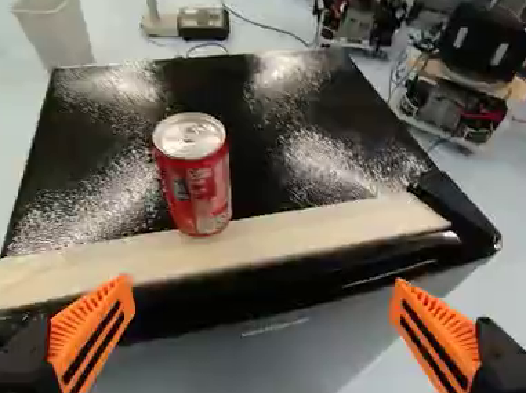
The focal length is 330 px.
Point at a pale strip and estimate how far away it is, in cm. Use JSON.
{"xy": [32, 280], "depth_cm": 28.8}
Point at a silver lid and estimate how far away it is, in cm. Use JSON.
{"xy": [191, 135], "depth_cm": 25.9}
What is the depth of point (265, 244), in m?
0.320
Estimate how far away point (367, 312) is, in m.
0.372
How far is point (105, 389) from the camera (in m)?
0.365
